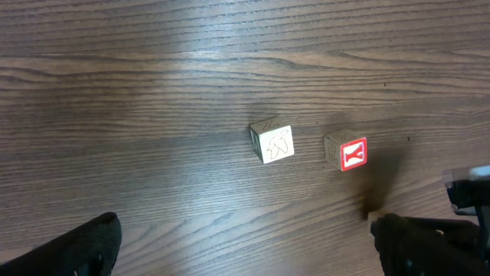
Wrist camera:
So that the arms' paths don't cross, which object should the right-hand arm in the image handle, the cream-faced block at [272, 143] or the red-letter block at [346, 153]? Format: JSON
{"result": "the red-letter block"}
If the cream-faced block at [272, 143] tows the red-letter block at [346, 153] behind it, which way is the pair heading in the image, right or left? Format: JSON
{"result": "left"}
